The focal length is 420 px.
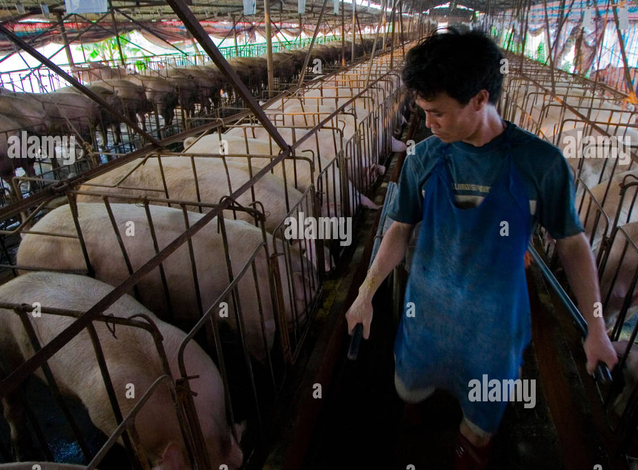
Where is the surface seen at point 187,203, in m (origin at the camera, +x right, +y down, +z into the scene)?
(-0.89, -0.21, 2.87)

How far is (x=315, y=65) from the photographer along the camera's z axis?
74.1 feet

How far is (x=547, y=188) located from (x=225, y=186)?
12.3 feet

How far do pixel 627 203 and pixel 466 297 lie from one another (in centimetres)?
385

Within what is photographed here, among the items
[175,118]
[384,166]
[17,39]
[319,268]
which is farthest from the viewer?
[175,118]

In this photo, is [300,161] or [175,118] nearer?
[300,161]

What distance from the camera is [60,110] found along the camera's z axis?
9998mm

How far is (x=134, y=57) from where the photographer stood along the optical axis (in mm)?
26081

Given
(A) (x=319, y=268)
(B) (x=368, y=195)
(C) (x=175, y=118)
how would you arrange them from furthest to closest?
(C) (x=175, y=118)
(B) (x=368, y=195)
(A) (x=319, y=268)

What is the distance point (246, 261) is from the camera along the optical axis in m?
3.40

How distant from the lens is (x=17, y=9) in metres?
14.1

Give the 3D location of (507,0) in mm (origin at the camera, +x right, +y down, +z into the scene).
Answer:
(13012, -16056, 30213)

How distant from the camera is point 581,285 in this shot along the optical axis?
67.0 inches

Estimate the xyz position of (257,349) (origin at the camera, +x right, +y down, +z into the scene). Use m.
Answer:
(-0.50, 0.93, 3.38)

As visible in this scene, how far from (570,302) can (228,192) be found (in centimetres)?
349

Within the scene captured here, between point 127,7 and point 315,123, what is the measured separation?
10.3m

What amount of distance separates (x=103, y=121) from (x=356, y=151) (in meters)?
7.15

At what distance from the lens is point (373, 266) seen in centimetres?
209

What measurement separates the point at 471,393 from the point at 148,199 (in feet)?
8.06

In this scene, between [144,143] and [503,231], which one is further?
[144,143]

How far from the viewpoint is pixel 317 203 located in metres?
4.05

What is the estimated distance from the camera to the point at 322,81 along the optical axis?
35.4 feet

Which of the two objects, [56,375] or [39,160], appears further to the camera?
[39,160]
